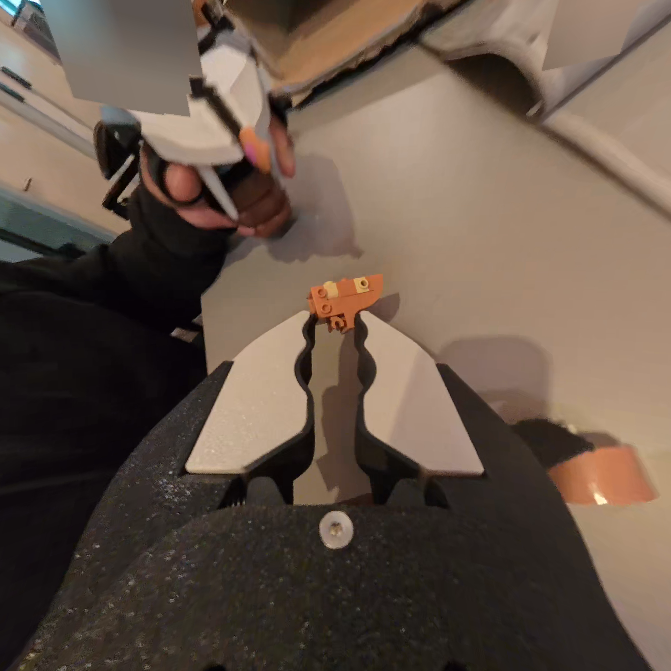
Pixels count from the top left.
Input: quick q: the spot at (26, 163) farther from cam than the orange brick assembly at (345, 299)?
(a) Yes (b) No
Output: a
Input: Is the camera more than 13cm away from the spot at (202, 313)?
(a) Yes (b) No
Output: a
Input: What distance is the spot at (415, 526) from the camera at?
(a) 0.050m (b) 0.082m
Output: a
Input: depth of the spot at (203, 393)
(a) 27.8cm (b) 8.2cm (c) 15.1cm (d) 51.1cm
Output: b
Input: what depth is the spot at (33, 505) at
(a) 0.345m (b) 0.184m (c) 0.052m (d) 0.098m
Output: b
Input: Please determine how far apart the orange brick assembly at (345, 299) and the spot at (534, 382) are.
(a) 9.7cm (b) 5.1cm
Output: a
